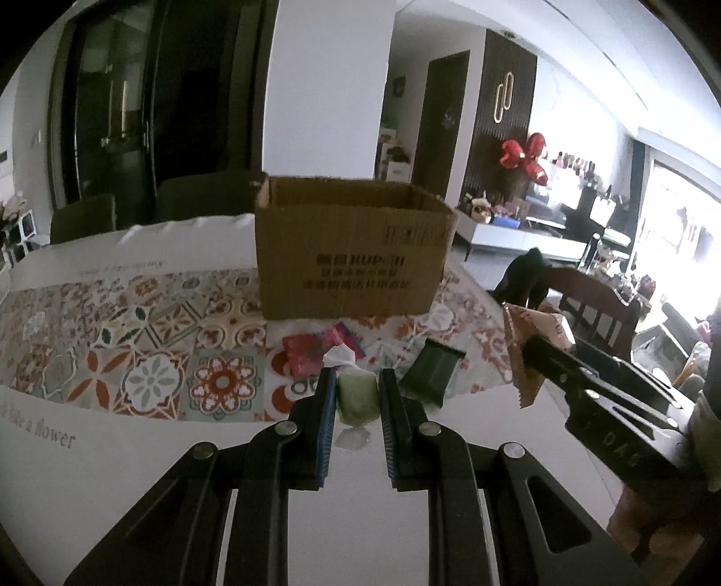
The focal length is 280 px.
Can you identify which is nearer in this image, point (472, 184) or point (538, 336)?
point (538, 336)

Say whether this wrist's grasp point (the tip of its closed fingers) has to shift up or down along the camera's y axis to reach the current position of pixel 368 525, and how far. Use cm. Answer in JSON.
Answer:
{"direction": "down", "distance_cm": 13.2}

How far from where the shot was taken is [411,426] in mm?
78

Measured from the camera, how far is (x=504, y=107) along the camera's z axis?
1752 mm

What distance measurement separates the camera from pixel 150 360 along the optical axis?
25.5 cm

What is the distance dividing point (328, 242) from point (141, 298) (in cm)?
32.0

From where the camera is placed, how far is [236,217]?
0.633 metres

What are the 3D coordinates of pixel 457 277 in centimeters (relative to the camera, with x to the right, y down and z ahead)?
(18.6, -5.3, 48.9)

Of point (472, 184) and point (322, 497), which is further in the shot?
point (472, 184)

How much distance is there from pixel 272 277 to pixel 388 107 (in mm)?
4460

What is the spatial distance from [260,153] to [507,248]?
7.297 feet

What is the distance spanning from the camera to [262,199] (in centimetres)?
28.9

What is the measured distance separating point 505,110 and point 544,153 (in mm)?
659

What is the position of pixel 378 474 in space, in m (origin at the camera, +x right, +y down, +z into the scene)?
(0.018, 0.140, 0.199)

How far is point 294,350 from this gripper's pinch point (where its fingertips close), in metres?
0.168

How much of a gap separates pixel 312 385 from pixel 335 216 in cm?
17.3

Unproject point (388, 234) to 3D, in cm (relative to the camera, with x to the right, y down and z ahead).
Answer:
(3.4, -7.9, 29.4)

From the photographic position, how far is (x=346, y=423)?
106mm

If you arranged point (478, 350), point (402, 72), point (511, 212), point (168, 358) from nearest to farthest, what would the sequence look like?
1. point (168, 358)
2. point (478, 350)
3. point (511, 212)
4. point (402, 72)

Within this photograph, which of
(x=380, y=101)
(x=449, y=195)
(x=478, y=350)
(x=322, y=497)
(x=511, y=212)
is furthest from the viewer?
(x=449, y=195)

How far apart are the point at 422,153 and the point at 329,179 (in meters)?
3.220

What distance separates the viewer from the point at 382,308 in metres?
0.363

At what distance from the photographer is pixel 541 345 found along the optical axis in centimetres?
13.6

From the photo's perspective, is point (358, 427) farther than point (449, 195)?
No

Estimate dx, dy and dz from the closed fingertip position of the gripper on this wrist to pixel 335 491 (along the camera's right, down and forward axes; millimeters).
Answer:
(-17, 112, 54)

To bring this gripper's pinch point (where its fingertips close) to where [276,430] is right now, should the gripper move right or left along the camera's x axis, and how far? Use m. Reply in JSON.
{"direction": "left", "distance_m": 0.023}

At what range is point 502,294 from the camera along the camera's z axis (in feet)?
1.776
